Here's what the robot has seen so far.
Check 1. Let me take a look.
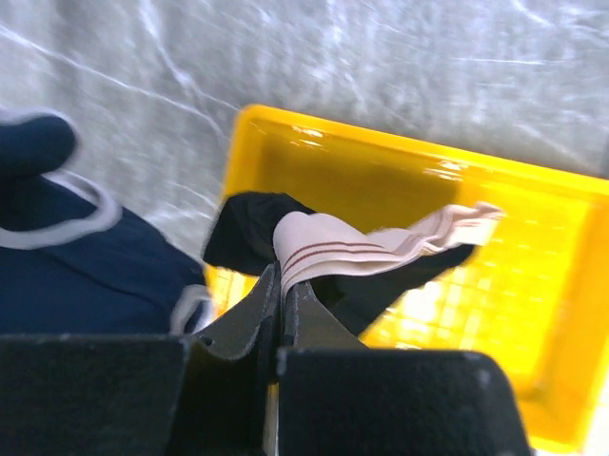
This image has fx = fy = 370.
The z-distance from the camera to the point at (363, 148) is 369 millimeters.
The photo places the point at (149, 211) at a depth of 403 millimeters.
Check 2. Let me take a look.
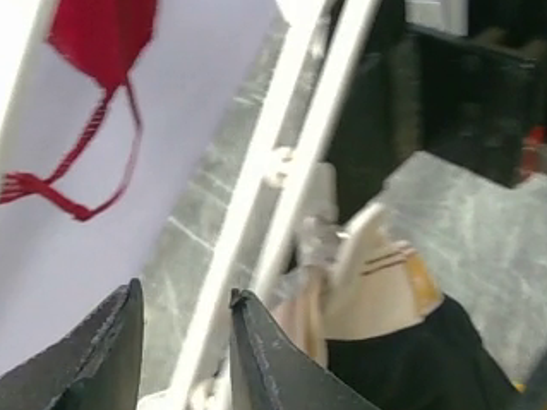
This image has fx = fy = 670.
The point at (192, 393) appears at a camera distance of 183 millimeters.
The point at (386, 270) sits 226 millimeters from the camera.
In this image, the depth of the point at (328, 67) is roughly 181 millimeters.
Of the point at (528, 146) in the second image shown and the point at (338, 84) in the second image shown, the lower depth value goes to the point at (338, 84) in the second image shown.
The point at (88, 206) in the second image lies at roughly 609 millimeters from the camera.
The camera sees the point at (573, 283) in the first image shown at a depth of 374 millimeters.
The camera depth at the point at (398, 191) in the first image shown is 378 millimeters.
